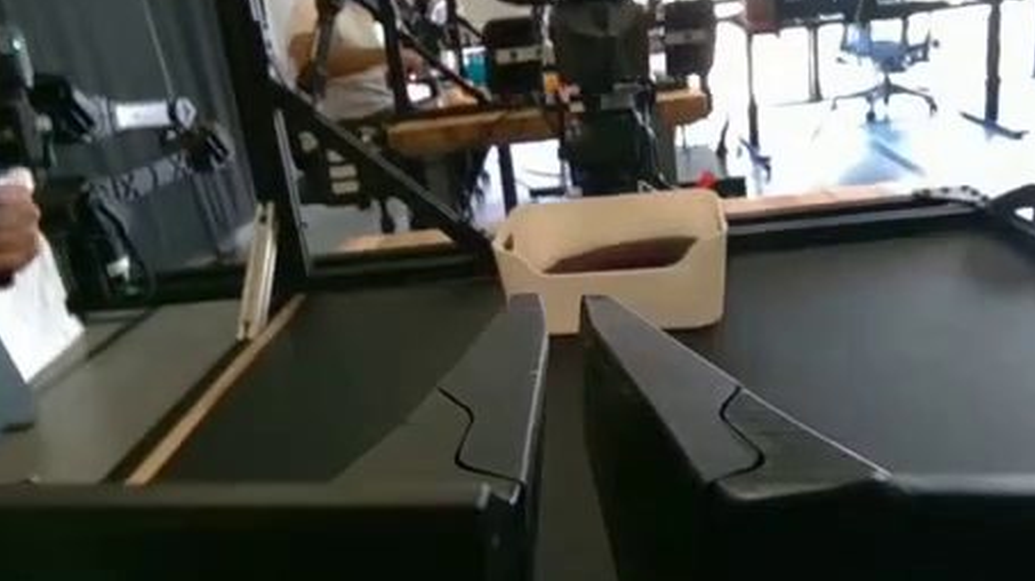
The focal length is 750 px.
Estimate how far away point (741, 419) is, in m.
0.069
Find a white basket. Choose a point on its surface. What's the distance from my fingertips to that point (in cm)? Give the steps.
Where the fingertips would meet: at (582, 343), depth ≈ 10.9 cm
White basket: at (547, 232), depth ≈ 75.8 cm
Forward = object depth - fingertip depth = 75.8 - 10.9 = 64.9 cm
Right of the fingertips ≈ 2.7 cm
Down from the fingertips ≈ -0.2 cm
Distance = √(forward² + right² + down²) = √(64.9² + 2.7² + (-0.2)²) = 65.0 cm
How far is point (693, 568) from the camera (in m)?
0.064
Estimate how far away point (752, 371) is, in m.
0.561
